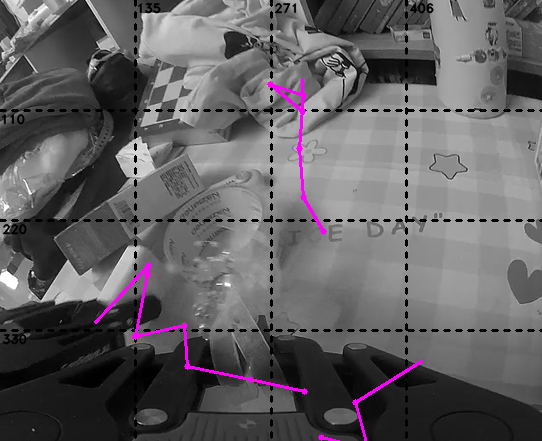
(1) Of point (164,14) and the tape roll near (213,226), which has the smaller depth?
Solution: The tape roll near (213,226)
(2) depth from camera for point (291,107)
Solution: 35.8 centimetres
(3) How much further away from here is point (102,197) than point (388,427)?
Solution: 34.8 centimetres
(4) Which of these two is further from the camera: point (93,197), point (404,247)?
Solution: Point (93,197)
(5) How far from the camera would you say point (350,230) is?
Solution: 24.3 centimetres
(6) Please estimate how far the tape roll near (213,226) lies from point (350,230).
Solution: 11.3 centimetres
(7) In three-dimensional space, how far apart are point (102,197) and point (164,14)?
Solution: 25.8 centimetres
